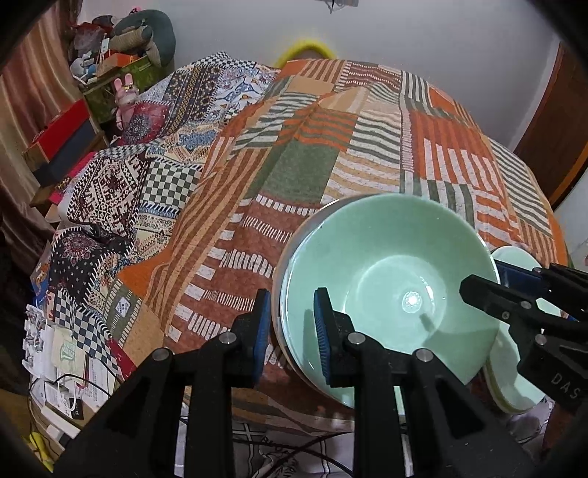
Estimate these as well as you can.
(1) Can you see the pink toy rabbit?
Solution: yep
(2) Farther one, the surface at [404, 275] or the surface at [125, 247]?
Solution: The surface at [125, 247] is further.
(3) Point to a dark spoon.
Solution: I can't tell, because I don't see any dark spoon.
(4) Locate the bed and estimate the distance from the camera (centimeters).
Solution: [367, 146], 29.0 cm
